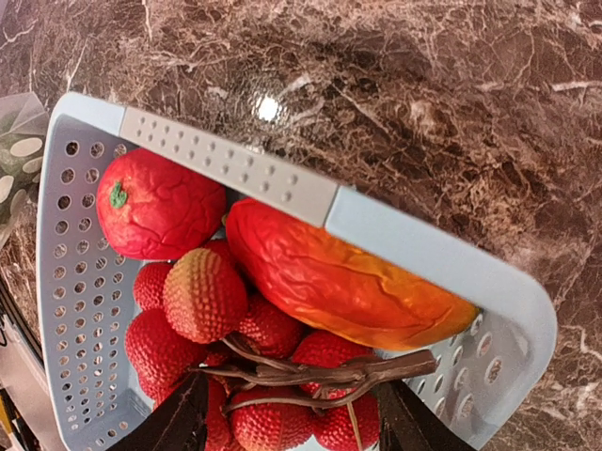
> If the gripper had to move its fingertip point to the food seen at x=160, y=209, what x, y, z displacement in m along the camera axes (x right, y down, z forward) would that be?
-0.057, -0.059, 0.037
